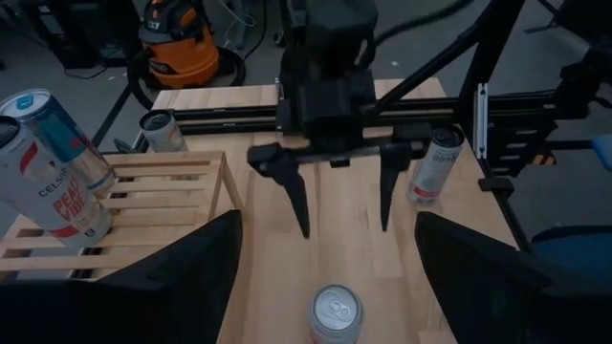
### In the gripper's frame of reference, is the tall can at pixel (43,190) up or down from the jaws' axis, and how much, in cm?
5.7 centimetres down

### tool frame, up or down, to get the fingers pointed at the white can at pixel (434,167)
down

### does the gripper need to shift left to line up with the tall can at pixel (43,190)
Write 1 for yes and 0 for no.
1

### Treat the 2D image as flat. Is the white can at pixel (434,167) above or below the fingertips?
above

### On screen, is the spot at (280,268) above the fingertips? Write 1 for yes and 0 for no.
0

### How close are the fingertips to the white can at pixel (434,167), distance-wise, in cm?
43.4 centimetres

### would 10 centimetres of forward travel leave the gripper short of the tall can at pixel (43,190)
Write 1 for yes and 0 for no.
1

